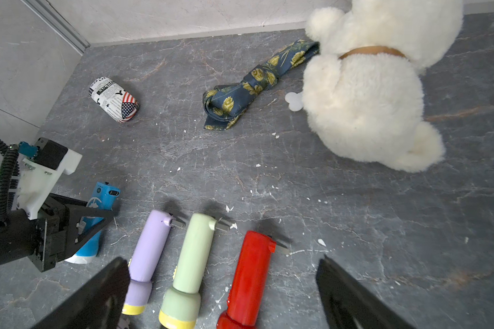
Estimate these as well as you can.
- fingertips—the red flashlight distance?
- 15.6 cm
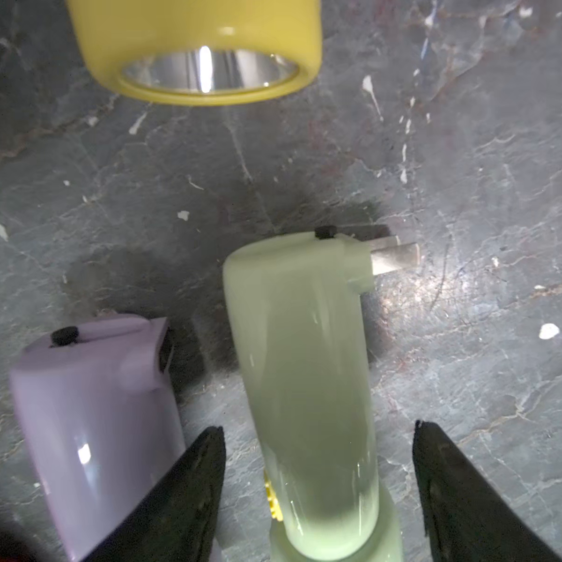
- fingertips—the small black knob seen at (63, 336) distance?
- 8.0 cm
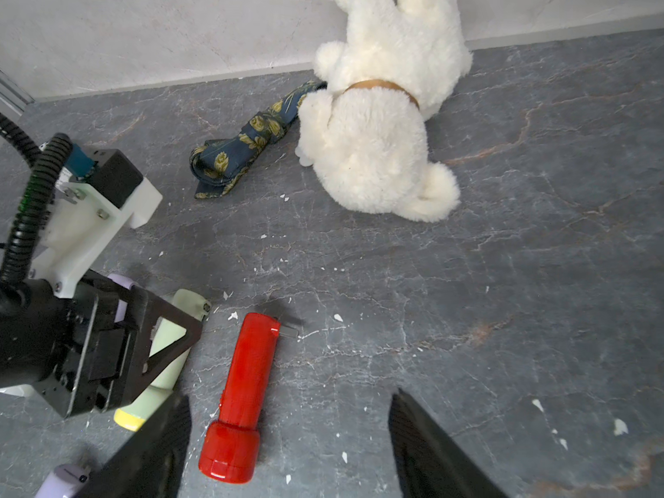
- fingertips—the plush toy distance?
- 27.8 cm
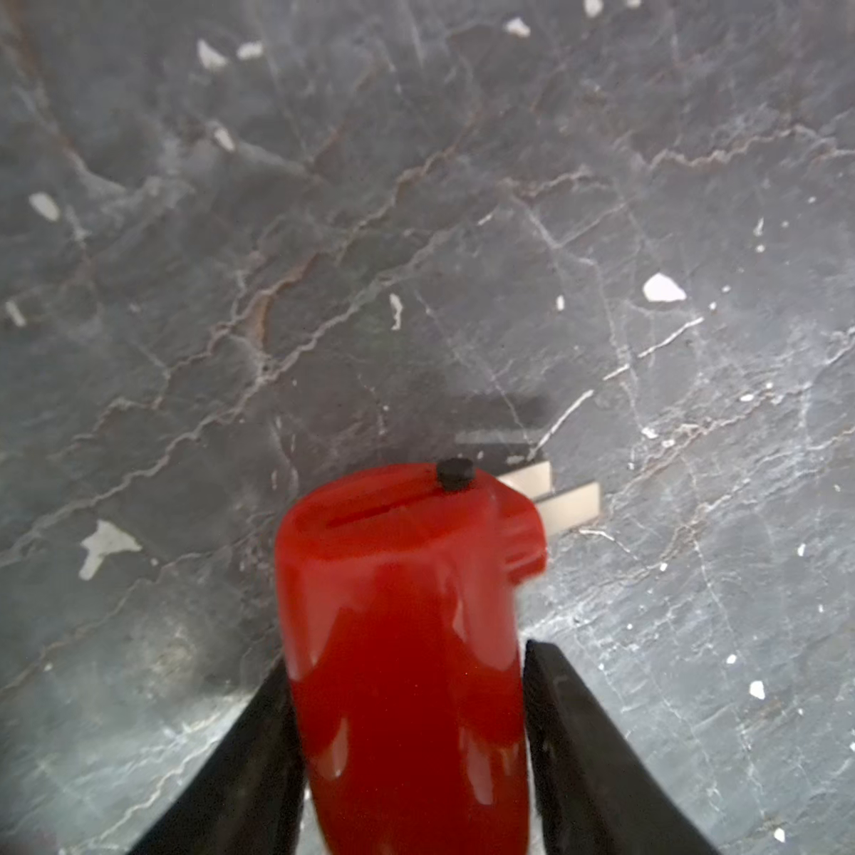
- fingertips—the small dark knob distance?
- 4.3 cm
